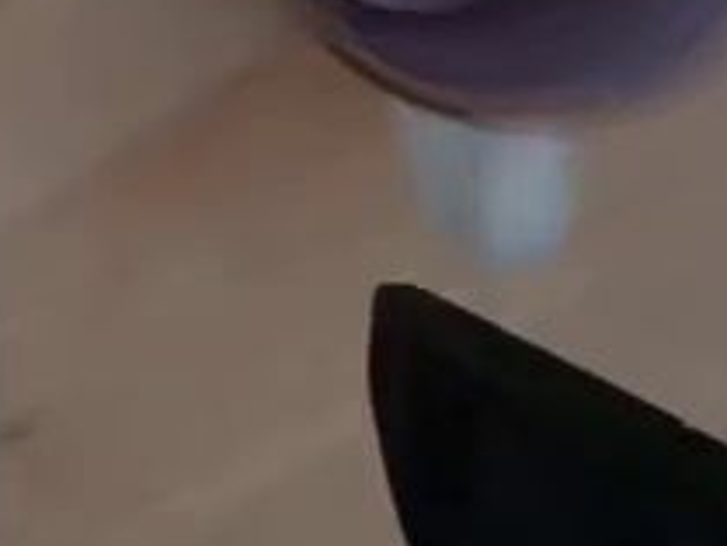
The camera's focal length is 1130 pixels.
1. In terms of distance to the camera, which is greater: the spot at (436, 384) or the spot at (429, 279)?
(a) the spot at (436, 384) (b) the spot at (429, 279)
(b)
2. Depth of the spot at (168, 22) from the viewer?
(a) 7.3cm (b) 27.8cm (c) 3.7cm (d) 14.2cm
(b)
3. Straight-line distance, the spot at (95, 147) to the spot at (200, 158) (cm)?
2.7cm
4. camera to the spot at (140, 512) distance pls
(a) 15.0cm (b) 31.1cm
(b)
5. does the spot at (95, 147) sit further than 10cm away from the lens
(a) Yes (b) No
(a)
